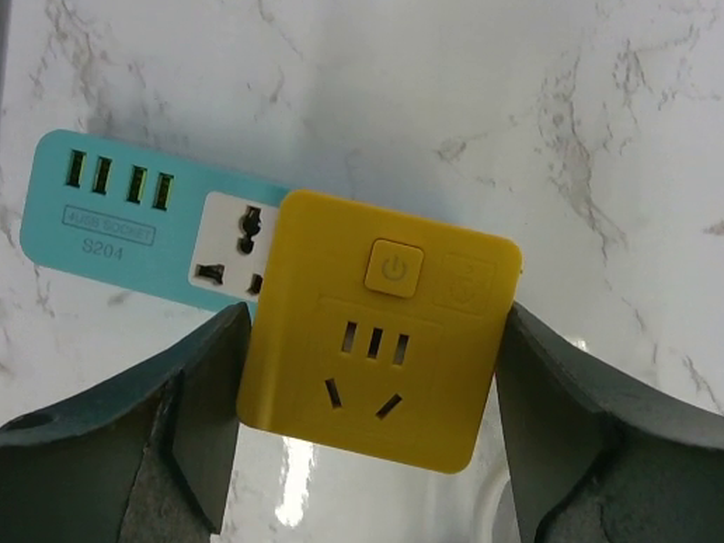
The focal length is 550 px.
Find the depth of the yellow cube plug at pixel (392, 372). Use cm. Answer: 13.0 cm
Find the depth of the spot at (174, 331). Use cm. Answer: 22.9 cm
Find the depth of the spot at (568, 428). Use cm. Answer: 8.8 cm
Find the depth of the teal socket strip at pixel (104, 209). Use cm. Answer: 18.4 cm
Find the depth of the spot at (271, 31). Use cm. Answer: 20.9 cm
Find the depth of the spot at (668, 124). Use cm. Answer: 20.6 cm
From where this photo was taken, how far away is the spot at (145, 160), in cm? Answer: 18.1 cm
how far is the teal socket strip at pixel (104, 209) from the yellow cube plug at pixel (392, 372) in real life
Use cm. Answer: 11.6 cm
